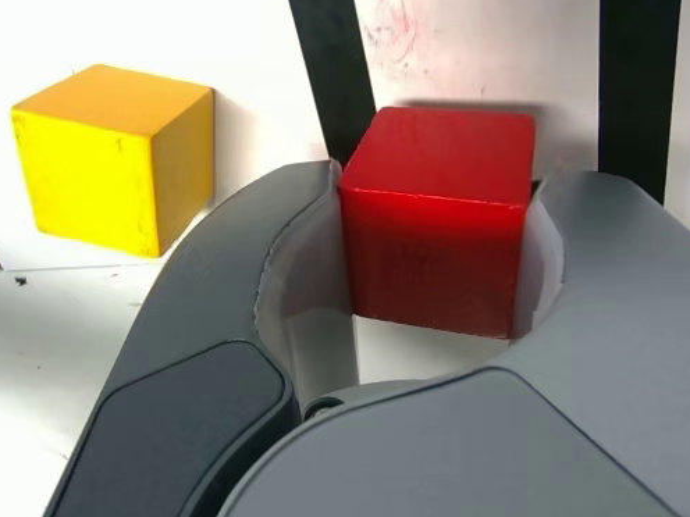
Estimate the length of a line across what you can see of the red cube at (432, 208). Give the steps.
Physical span ≈ 5.4 cm
Opposite edges: (416, 325), (447, 108)
Span in pixels = √((447 − 416)² + (325 − 108)²) = 219 px
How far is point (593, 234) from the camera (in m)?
0.084
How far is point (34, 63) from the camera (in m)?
0.178
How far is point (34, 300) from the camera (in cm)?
24.5
